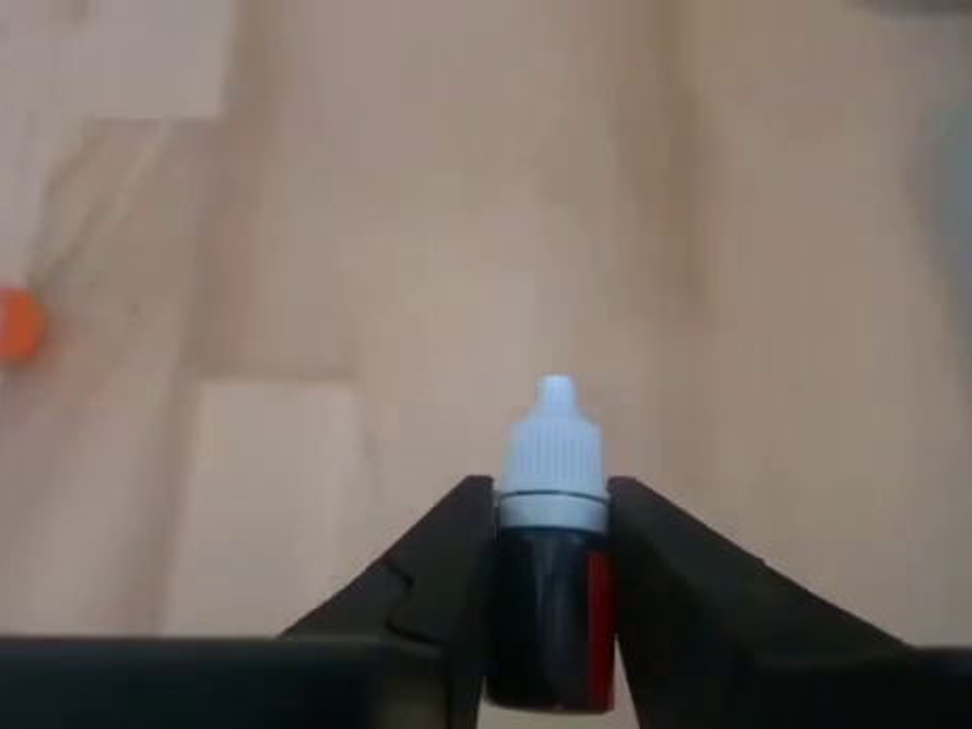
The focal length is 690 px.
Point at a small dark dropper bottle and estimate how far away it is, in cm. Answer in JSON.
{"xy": [552, 603], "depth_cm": 8.8}
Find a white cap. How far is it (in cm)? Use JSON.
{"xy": [554, 455], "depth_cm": 9.7}
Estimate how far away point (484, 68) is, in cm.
20.2
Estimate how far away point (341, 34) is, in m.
0.205
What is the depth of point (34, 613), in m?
0.159
